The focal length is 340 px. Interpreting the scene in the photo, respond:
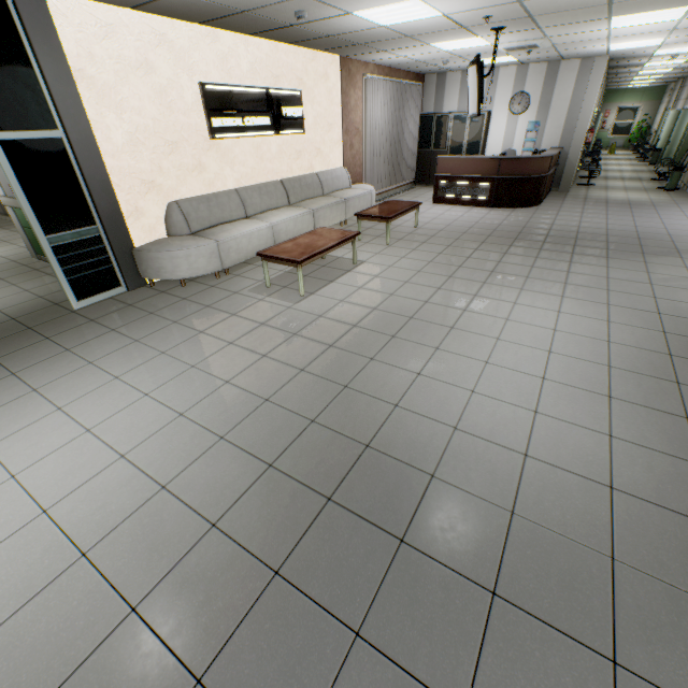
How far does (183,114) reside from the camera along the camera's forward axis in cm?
516

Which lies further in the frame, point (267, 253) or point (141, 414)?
point (267, 253)

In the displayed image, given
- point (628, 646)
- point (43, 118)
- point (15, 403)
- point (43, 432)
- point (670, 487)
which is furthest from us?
point (43, 118)

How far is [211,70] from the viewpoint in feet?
17.5

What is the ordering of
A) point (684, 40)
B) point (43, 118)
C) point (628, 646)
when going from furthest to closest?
point (684, 40) → point (43, 118) → point (628, 646)

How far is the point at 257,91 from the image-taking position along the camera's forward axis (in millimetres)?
6078

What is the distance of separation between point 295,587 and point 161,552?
2.63 ft

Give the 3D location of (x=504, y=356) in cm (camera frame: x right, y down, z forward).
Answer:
(161, 12, 344)

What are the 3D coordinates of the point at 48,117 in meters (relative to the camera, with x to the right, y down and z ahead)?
(-3.41, -2.62, 3.98)

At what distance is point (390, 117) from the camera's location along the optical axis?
9.98 m

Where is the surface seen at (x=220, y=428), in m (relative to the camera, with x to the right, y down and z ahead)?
(-0.98, 0.67, 2.74)

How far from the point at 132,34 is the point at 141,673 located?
6358mm

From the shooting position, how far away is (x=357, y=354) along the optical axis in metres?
3.56

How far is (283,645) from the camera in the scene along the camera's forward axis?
5.18ft

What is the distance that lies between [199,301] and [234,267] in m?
1.36

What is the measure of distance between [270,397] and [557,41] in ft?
30.2

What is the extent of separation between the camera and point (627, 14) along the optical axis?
5.30 meters

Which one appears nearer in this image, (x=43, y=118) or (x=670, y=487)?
(x=670, y=487)

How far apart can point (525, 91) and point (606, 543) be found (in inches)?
494

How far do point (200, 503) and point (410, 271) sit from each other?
173 inches

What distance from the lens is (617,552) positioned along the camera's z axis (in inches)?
73.7

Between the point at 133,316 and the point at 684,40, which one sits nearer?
the point at 133,316

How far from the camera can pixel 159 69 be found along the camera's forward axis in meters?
4.74
